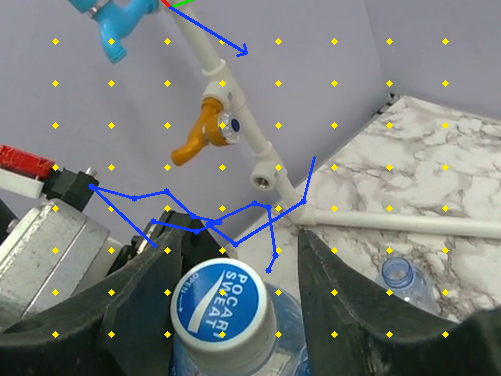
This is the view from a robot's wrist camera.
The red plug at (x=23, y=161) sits 3.3 inches from the gripper's fingertips.
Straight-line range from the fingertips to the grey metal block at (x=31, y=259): 2.6 inches.
